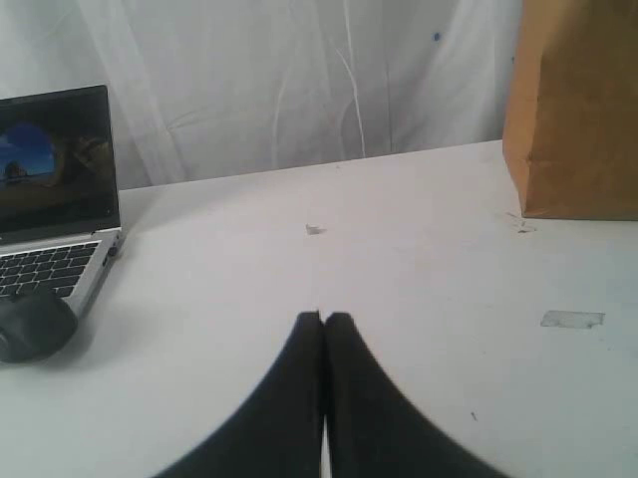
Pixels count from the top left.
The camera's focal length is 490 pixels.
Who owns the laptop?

Can't tell from the photo.

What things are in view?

A laptop, a dark rounded object, a brown box-like object, a white table, pale sheeting and black gripper fingers.

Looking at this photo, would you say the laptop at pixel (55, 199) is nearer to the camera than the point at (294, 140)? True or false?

True

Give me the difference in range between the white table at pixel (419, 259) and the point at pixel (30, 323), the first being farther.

3.2 inches

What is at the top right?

It is a brown object that looks like a cardboard box.

